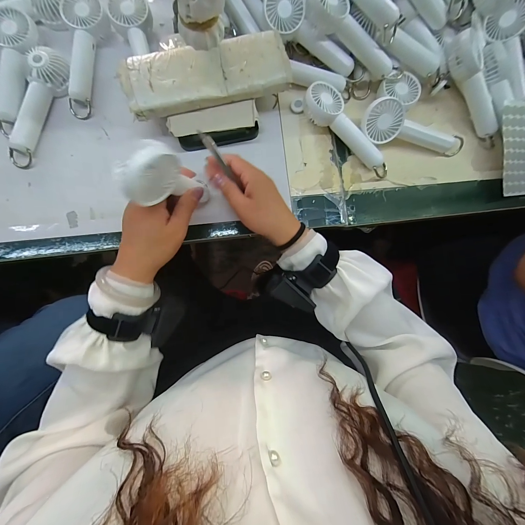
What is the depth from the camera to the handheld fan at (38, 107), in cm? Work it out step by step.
Edges: (52, 48), (24, 169)
Actual size parallel to the image plane ≈ 16.7 cm
Size in pixels = sqrt((52 - 24)^2 + (169 - 48)^2) = 124 px
Focal length ≈ 240 px
Depth = focal length * actual size / size in pixels = 240 * 16.7 / 124 = 32.3 cm
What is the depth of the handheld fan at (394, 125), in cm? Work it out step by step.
Edges: (371, 103), (454, 154)
Actual size parallel to the image plane ≈ 14.4 cm
Size in pixels = sqrt((454 - 371)^2 + (154 - 103)^2) = 97 px
Depth = focal length * actual size / size in pixels = 240 * 14.4 / 97 = 35.6 cm
